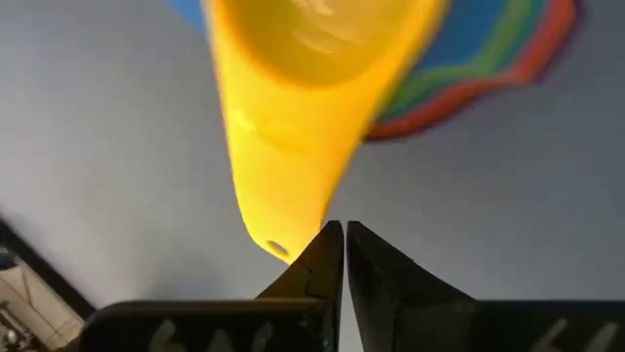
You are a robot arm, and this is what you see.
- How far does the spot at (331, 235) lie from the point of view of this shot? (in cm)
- 9.2 centimeters.
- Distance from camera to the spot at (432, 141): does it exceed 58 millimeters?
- Yes.
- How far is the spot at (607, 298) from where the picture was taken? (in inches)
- 5.4 inches.
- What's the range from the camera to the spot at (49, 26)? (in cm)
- 23.9 centimeters.
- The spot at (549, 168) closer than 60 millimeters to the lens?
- No.
